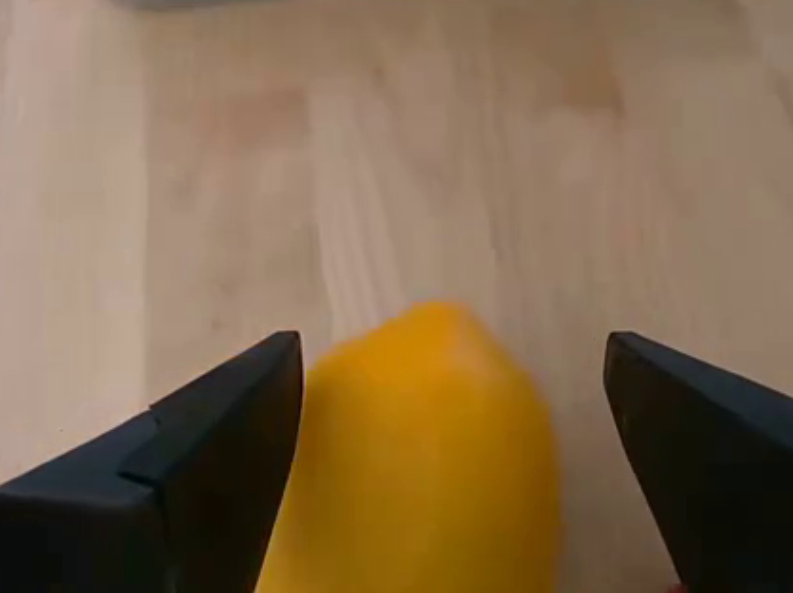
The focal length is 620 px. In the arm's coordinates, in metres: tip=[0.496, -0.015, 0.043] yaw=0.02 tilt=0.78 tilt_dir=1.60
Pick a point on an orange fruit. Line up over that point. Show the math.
Orange fruit: pixel (417, 457)
Spot straight below the gripper: (458, 375)
Offset right in the image: about -0.007 m
Offset up in the image: about -0.014 m
Image right, in the arm's axes = (cos(yaw), sin(yaw)) = (cos(0.02), sin(0.02)) = (1.000, 0.020)
Image up, in the arm's axes = (-sin(yaw), cos(yaw)) = (-0.020, 1.000)
Move = offset right * image right + offset up * image up = -0.007 * (1.000, 0.020) + (-0.014) * (-0.020, 1.000) = (-0.007, -0.014) m
Target = tip + move = (0.496, -0.015) + (-0.007, -0.014) = (0.489, -0.029) m
Length of the move = sqrt((-0.007)^2 + (-0.014)^2) = 0.016 m
Already lined up (within 0.02 m)? 0.016 < 0.02, so yes
